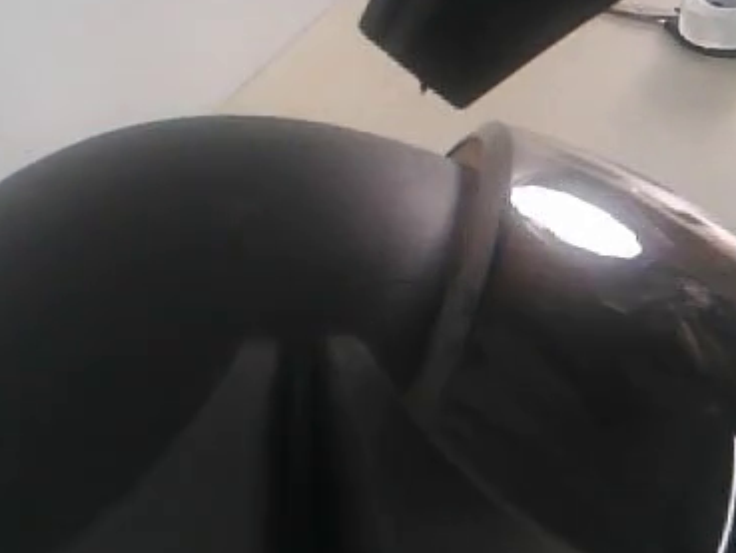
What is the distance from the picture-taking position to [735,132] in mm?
738

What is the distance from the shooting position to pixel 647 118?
75.9 cm

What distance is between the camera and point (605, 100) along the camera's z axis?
0.778 meters

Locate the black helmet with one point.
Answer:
(170, 268)

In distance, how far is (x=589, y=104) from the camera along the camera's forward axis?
0.777 metres

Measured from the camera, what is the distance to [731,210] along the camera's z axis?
2.254ft

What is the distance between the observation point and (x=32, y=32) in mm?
624

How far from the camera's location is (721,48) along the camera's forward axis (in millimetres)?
789
